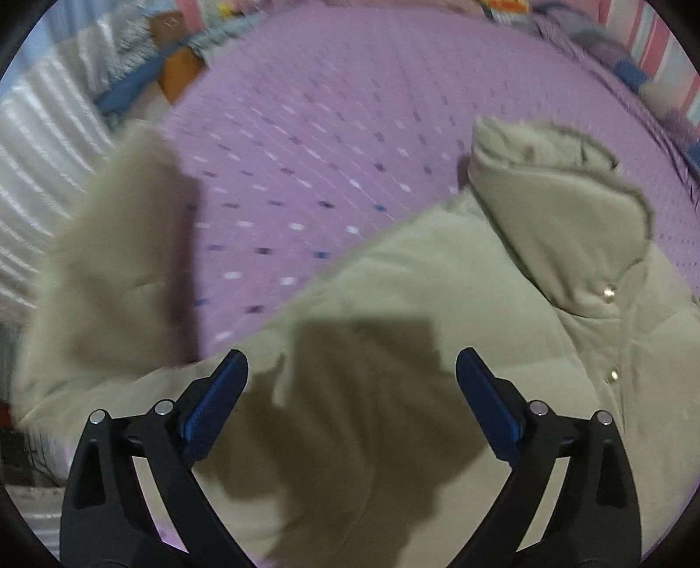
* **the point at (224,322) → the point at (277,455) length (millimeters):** 117
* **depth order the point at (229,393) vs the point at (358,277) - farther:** point at (358,277)
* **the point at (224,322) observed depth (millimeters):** 204
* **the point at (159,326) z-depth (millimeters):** 162
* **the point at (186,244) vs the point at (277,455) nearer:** point at (277,455)
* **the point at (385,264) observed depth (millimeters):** 178
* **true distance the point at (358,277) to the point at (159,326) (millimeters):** 151
